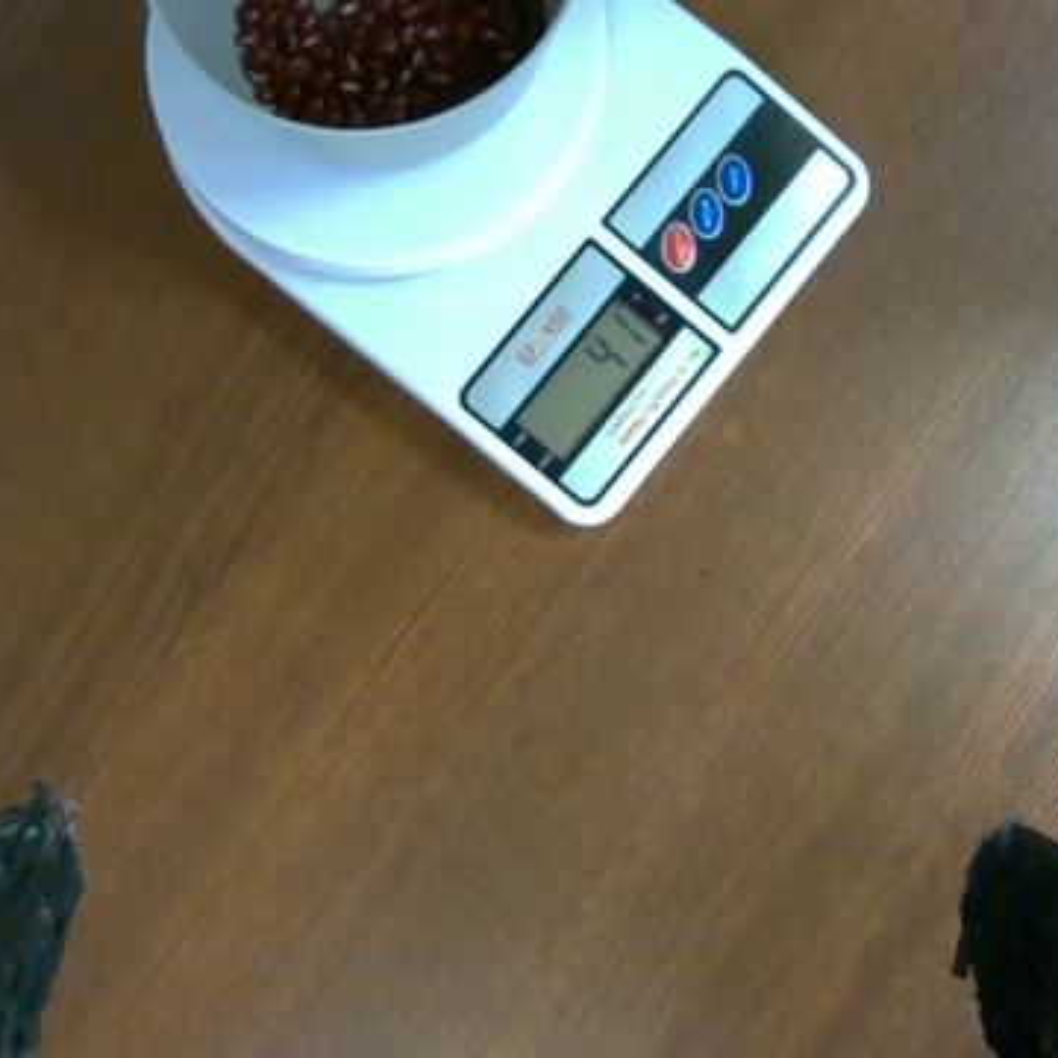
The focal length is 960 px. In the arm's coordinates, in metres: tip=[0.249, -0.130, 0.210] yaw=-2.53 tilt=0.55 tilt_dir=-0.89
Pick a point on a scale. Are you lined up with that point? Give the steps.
Scale: pixel (556, 268)
Where the gripper would land: (561, 697)
Error right in the picture ≈ -0.002 m
Error up in the picture ≈ 0.137 m
Picture right, in the arm's axes = (cos(yaw), sin(yaw)) = (cos(-2.53), sin(-2.53)) = (-0.819, -0.574)
Picture up, in the arm's axes = (-sin(yaw), cos(yaw)) = (0.574, -0.819)
Move = error right · picture right + error up · picture up = -0.002 · (-0.819, -0.574) + 0.137 · (0.574, -0.819) = (0.080, -0.111) m
Goal = tip + move = (0.249, -0.130) + (0.080, -0.111) = (0.329, -0.241) m
Length of the move = √(0.080² + (-0.111)²) = 0.137 m
Lined up (within 0.02 m)? 0.137 ≥ 0.02, so no
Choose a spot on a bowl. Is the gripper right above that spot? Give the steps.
Bowl: pixel (401, 145)
Where the gripper would land: (561, 697)
Error right in the picture ≈ -0.042 m
Error up in the picture ≈ 0.151 m
Picture right, in the arm's axes = (cos(yaw), sin(yaw)) = (cos(-2.53), sin(-2.53)) = (-0.819, -0.574)
Picture up, in the arm's axes = (-sin(yaw), cos(yaw)) = (0.574, -0.819)
Move = error right · picture right + error up · picture up = -0.042 · (-0.819, -0.574) + 0.151 · (0.574, -0.819) = (0.121, -0.100) m
Goal = tip + move = (0.249, -0.130) + (0.121, -0.100) = (0.370, -0.230) m
Length of the move = √(0.121² + (-0.100)²) = 0.157 m
Lined up (within 0.02 m)? 0.157 ≥ 0.02, so no
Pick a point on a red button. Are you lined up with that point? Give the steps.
Red button: pixel (683, 248)
Where the gripper would land: (561, 697)
Error right in the picture ≈ 0.039 m
Error up in the picture ≈ 0.145 m
Picture right, in the arm's axes = (cos(yaw), sin(yaw)) = (cos(-2.53), sin(-2.53)) = (-0.819, -0.574)
Picture up, in the arm's axes = (-sin(yaw), cos(yaw)) = (0.574, -0.819)
Move = error right · picture right + error up · picture up = 0.039 · (-0.819, -0.574) + 0.145 · (0.574, -0.819) = (0.051, -0.141) m
Goal = tip + move = (0.249, -0.130) + (0.051, -0.141) = (0.300, -0.271) m
Length of the move = √(0.051² + (-0.141)²) = 0.150 m
Lined up (within 0.02 m)? 0.150 ≥ 0.02, so no
